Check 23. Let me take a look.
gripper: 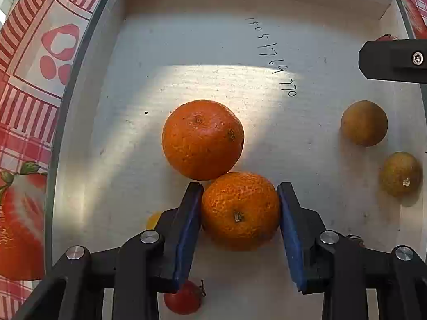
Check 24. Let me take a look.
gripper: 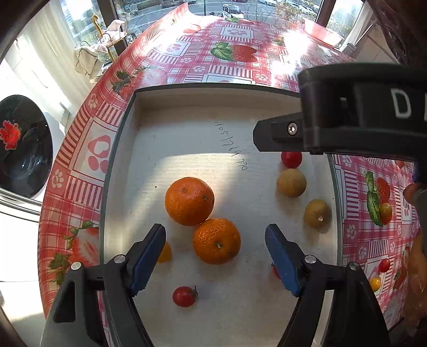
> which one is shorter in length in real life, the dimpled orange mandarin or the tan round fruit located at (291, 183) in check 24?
The tan round fruit
